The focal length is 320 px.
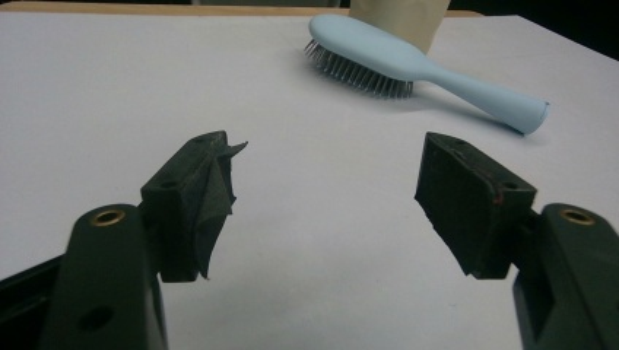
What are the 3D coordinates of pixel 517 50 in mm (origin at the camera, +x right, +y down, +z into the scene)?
(310, -187, 469)

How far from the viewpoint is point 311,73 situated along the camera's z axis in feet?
0.997

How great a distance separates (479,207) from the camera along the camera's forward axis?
3.22 inches

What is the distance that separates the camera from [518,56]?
45.1 centimetres

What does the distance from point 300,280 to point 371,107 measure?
17.8 cm

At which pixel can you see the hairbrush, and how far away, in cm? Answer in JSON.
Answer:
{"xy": [408, 61], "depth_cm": 27.7}

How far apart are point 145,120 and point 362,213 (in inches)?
6.17

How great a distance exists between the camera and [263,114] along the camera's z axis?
0.792ft

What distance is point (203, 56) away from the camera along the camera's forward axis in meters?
0.294

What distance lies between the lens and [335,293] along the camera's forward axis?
147mm

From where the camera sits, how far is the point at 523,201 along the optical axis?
0.076 meters

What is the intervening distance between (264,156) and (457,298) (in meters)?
0.136

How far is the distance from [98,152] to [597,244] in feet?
0.726

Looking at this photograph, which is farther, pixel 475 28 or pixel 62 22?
pixel 475 28

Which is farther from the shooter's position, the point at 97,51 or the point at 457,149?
the point at 97,51

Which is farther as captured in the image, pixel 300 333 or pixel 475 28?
pixel 475 28

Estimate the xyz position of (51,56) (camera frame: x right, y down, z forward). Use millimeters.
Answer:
(-207, -96, 252)

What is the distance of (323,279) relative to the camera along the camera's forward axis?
0.151 meters
